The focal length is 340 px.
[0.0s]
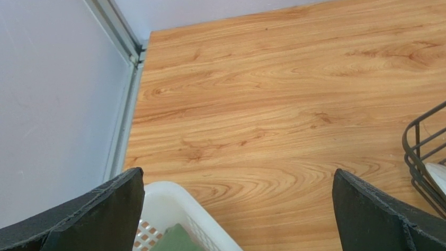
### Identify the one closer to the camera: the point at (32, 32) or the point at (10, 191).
the point at (10, 191)

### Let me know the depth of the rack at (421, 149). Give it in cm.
40 cm

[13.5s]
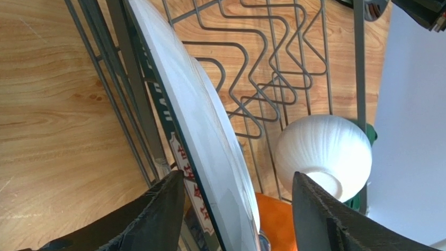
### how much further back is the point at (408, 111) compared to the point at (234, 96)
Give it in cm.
41 cm

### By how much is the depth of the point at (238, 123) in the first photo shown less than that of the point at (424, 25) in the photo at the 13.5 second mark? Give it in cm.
8 cm

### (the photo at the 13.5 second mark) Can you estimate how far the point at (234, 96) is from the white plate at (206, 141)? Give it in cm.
27 cm

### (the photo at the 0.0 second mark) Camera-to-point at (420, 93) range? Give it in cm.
44 cm

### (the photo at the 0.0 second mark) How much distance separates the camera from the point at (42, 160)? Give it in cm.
43 cm

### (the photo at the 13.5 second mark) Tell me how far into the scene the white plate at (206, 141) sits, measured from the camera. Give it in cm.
11 cm

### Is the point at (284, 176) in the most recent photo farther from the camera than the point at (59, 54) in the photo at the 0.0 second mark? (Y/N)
N

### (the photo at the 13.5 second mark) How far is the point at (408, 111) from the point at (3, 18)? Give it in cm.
82 cm

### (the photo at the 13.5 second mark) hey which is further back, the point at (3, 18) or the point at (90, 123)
the point at (90, 123)

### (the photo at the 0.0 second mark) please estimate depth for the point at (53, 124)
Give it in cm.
46 cm

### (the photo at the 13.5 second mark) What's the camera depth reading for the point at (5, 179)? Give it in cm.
22 cm

